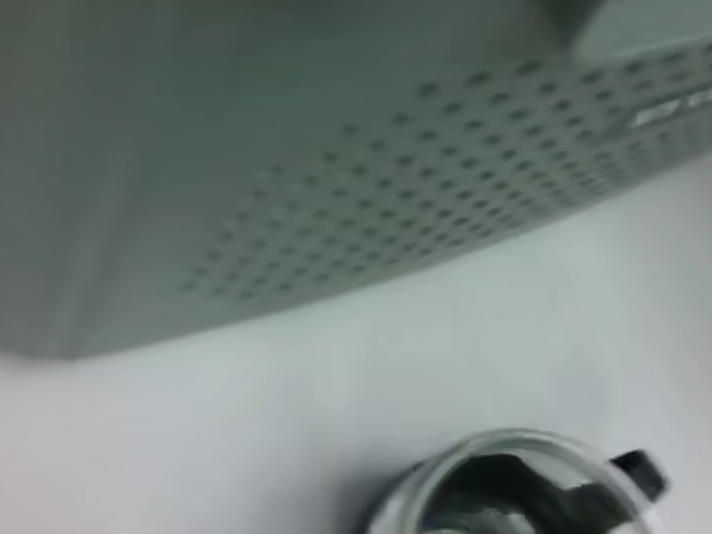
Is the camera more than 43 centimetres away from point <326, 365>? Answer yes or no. No.
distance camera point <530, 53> 17.1 centimetres.
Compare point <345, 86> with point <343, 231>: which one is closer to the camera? Point <345, 86>.
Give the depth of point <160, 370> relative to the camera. 28.5 centimetres.
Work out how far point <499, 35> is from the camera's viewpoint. 15.9 centimetres.
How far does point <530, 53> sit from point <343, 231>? 7.5 centimetres.
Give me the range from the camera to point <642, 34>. 17.0 centimetres.
